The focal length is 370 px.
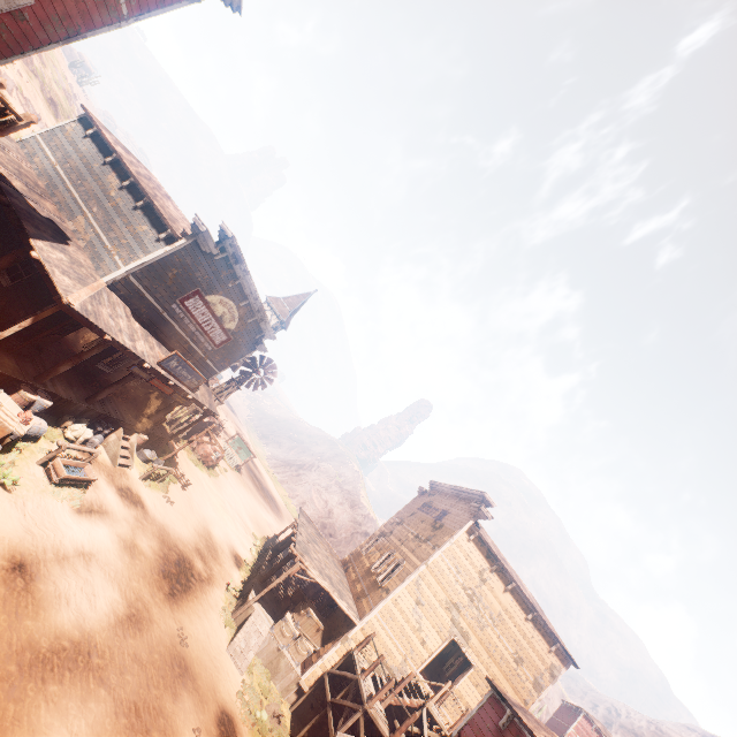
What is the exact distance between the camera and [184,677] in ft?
35.7

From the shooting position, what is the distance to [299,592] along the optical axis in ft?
64.9

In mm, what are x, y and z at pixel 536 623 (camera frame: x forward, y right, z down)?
(17891, 8135, 12384)

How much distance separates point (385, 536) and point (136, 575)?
16214 mm

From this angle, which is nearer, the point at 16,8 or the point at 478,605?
the point at 16,8

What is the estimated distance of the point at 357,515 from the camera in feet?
202

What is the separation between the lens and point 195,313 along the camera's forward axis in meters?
16.6

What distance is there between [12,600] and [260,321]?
48.0 feet

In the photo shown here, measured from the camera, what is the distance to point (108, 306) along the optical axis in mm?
12102

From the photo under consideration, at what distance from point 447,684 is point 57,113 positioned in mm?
70815

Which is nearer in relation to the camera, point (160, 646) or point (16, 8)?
point (16, 8)

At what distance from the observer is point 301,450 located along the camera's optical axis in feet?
255

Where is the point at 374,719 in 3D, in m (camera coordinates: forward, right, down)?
(12.55, 0.22, 11.94)

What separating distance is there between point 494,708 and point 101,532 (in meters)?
13.3

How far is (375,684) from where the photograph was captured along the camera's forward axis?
15867 mm

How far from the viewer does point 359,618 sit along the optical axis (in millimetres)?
17000

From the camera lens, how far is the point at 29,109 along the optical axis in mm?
36625

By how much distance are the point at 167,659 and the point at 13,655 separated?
4.89 m

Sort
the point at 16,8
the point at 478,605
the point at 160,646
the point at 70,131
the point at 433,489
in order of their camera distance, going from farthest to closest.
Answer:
the point at 433,489 → the point at 478,605 → the point at 70,131 → the point at 160,646 → the point at 16,8

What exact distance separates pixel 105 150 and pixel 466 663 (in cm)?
3150

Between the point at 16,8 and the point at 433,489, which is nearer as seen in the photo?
the point at 16,8

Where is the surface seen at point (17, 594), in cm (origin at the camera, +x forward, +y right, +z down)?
(783, -745, 481)

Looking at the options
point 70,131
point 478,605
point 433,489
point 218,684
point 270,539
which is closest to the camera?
point 218,684
